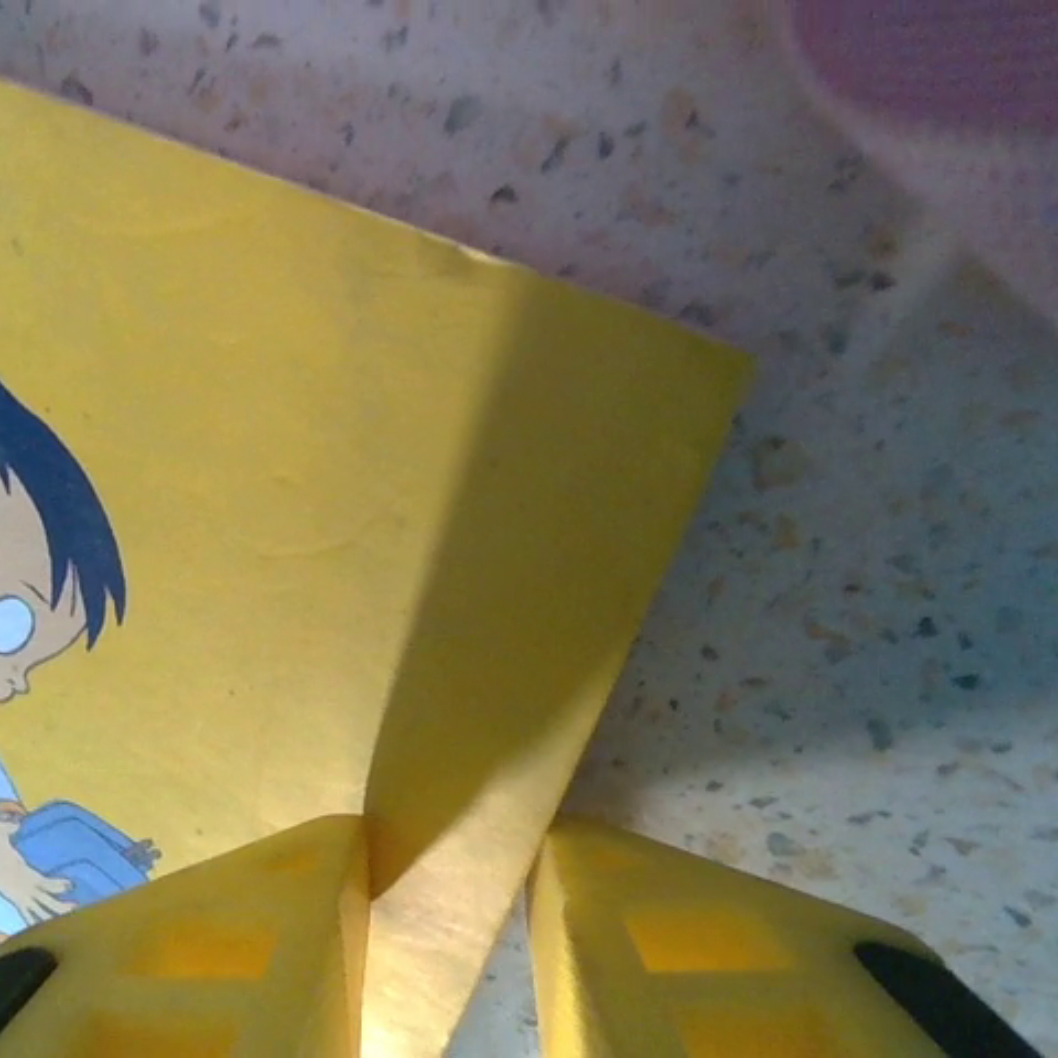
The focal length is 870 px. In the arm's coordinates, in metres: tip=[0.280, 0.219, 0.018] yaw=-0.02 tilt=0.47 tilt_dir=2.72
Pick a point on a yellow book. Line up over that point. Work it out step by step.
Yellow book: at (190, 508)
Going straight down, the gripper lands at: (449, 857)
Offset right in the picture ≈ -0.028 m
Offset up in the picture ≈ 0.037 m
Picture right, in the arm's axes = (cos(yaw), sin(yaw)) = (cos(-0.02), sin(-0.02)) = (1.000, -0.020)
Picture up, in the arm's axes = (-sin(yaw), cos(yaw)) = (0.020, 1.000)
Move = offset right · picture right + offset up · picture up = -0.028 · (1.000, -0.020) + 0.037 · (0.020, 1.000) = (-0.027, 0.038) m
Goal = tip + move = (0.280, 0.219) + (-0.027, 0.038) = (0.253, 0.257) m
Distance to move = √((-0.027)² + 0.038²) = 0.047 m
Lined up before moving (within 0.02 m)? 0.047 ≥ 0.02, so no
